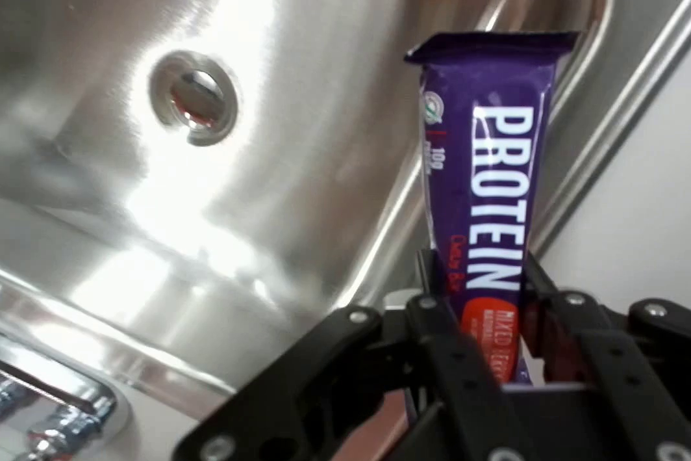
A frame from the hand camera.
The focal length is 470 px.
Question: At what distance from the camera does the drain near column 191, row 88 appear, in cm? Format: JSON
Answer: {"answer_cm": 34.6}

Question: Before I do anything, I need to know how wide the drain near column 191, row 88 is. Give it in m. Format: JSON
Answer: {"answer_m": 0.067}

